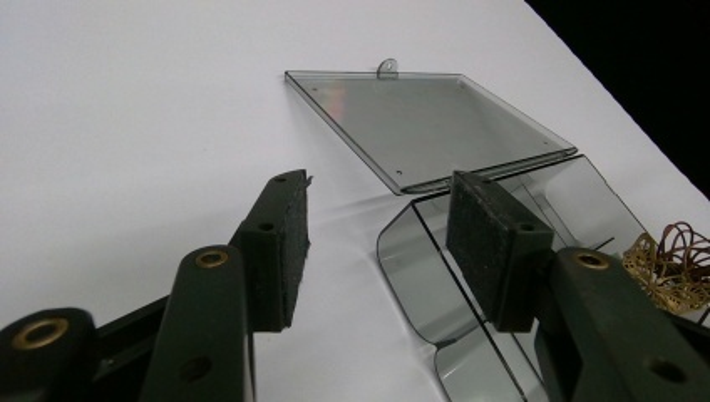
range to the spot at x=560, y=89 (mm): 442
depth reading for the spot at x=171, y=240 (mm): 155
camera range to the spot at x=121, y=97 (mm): 179
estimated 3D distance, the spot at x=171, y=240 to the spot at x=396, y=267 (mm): 103
